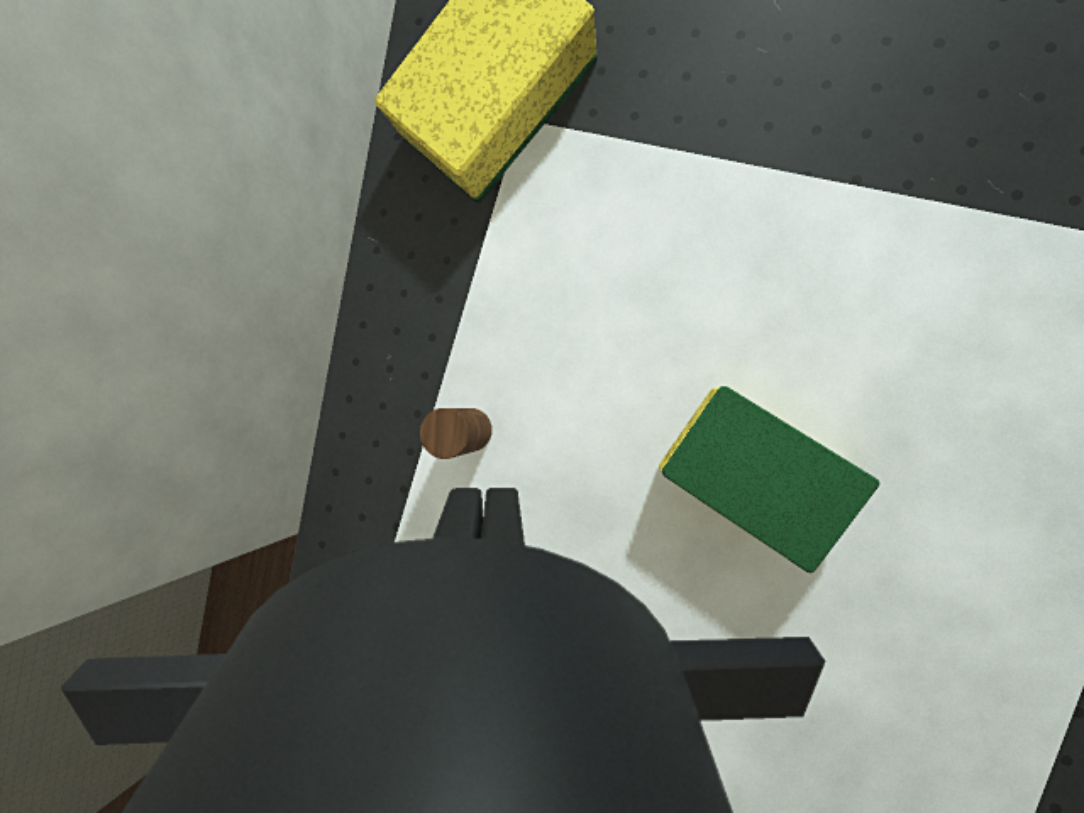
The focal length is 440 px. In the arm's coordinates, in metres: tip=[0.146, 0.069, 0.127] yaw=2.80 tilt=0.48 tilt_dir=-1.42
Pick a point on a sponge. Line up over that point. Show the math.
Sponge: at (768, 476)
Going straight down, the gripper lands at: (556, 458)
Gap right in the image ≈ 0.110 m
Gap up in the image ≈ -0.003 m
Image right, in the arm's axes = (cos(yaw), sin(yaw)) = (cos(2.80), sin(2.80)) = (-0.942, 0.335)
Image up, in the arm's axes = (-sin(yaw), cos(yaw)) = (-0.335, -0.942)
Move = gap right · image right + gap up · image up = 0.110 · (-0.942, 0.335) + (-0.003) · (-0.335, -0.942) = (-0.103, 0.040) m
New position = tip + move = (0.146, 0.069) + (-0.103, 0.040) = (0.043, 0.109) m
Length of the move = √((-0.103)² + 0.040²) = 0.110 m
Lined up before moving (within 0.02 m)? 0.110 ≥ 0.02, so no
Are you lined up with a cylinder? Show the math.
Cylinder: at (454, 432)
Going straight down, the gripper lands at: (556, 458)
Gap right in the image ≈ -0.049 m
Gap up in the image ≈ 0.018 m
Image right, in the arm's axes = (cos(yaw), sin(yaw)) = (cos(2.80), sin(2.80)) = (-0.942, 0.335)
Image up, in the arm's axes = (-sin(yaw), cos(yaw)) = (-0.335, -0.942)
Move = gap right · image right + gap up · image up = -0.049 · (-0.942, 0.335) + 0.018 · (-0.335, -0.942) = (0.040, -0.033) m
New position = tip + move = (0.146, 0.069) + (0.040, -0.033) = (0.186, 0.036) m
Length of the move = √(0.040² + (-0.033)²) = 0.052 m
Lined up (within 0.02 m)? 0.052 ≥ 0.02, so no
